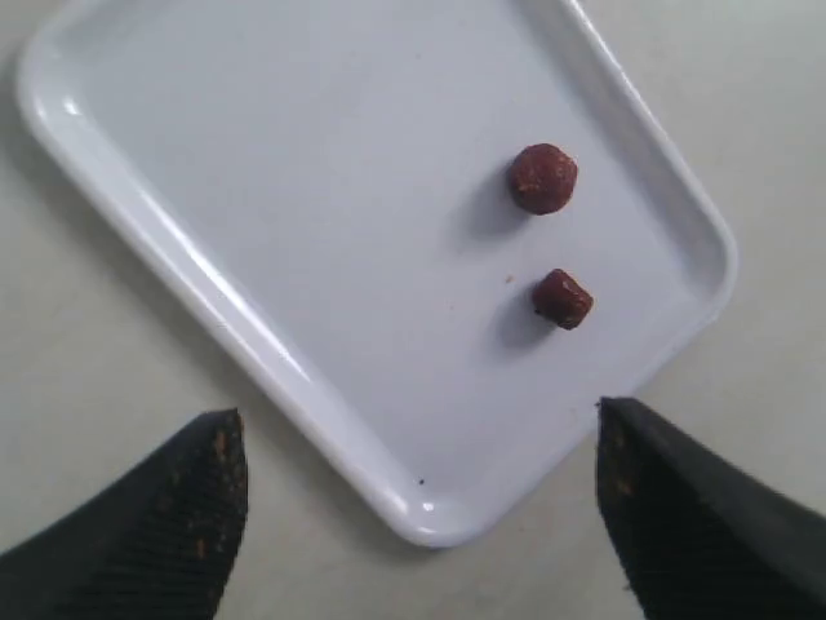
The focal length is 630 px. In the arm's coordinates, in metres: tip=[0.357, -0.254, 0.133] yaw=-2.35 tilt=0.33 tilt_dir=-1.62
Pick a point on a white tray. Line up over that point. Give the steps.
White tray: at (300, 160)
Going straight down, the gripper lands at: (327, 309)
Gap right in the image ≈ -0.010 m
Gap up in the image ≈ 0.059 m
Image right, in the arm's axes = (cos(yaw), sin(yaw)) = (cos(-2.35), sin(-2.35)) = (-0.703, -0.711)
Image up, in the arm's axes = (-sin(yaw), cos(yaw)) = (0.711, -0.703)
Move = gap right × image right + gap up × image up = -0.010 × (-0.703, -0.711) + 0.059 × (0.711, -0.703) = (0.049, -0.034) m
New position = tip + move = (0.357, -0.254) + (0.049, -0.034) = (0.406, -0.288) m
Length of the move = √(0.049² + (-0.034)²) = 0.060 m
Lined up before the move (within 0.02 m)? 0.060 ≥ 0.02, so no
